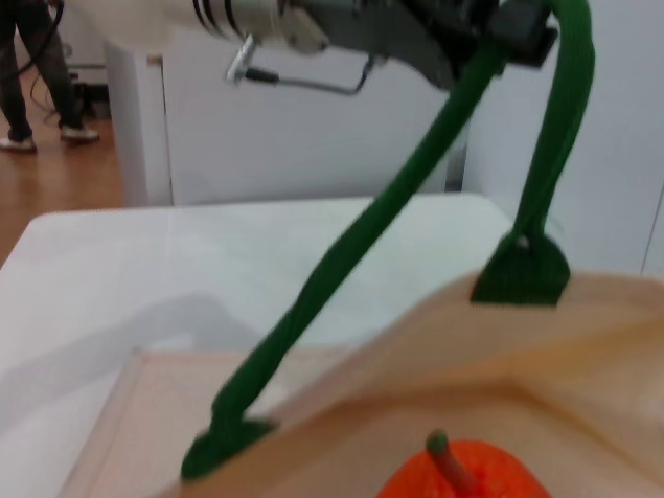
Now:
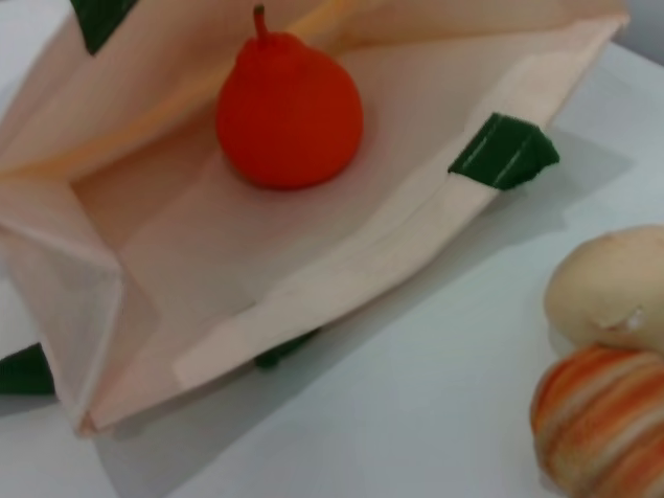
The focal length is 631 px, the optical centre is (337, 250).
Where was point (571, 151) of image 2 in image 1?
out of view
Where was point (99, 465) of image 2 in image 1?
out of view
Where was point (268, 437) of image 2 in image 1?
out of view
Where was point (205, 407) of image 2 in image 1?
out of view
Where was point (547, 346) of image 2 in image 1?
out of view
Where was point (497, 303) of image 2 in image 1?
out of view
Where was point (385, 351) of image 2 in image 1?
out of view
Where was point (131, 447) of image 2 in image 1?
out of view
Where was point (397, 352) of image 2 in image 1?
out of view
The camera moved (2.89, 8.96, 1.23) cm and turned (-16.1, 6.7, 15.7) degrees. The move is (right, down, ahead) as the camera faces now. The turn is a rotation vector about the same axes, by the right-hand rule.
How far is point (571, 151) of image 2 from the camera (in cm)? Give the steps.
Match in image 1: out of view, so can't triangulate
Depth ~ 36.5 cm
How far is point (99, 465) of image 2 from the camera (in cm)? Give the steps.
Match in image 1: out of view, so can't triangulate
Depth ~ 26.3 cm
